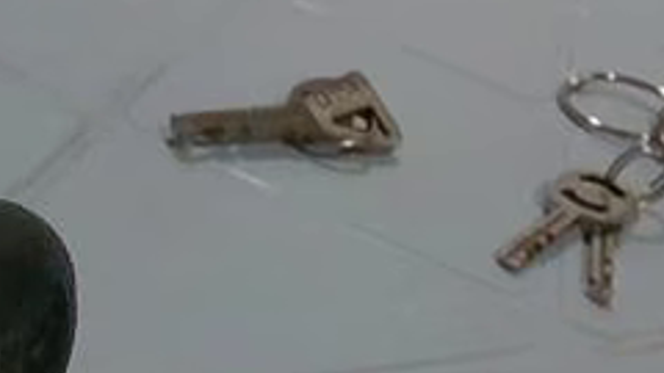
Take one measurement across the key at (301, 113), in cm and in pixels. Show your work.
Real size ≈ 5.8 cm
Edge pixels: (175, 113), (391, 113)
Apparent size = 391 − 175 = 216 px
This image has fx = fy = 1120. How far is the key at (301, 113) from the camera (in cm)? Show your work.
Distance from the camera = focal length × real size / apparent size = 1120 × 5.8 / 216 = 30.1 cm
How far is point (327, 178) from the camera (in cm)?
26.9
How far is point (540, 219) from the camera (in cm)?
27.7
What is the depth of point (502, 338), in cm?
23.0
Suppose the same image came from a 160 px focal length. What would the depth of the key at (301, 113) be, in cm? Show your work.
Distance from the camera = focal length × real size / apparent size = 160 × 5.8 / 216 = 4.3 cm
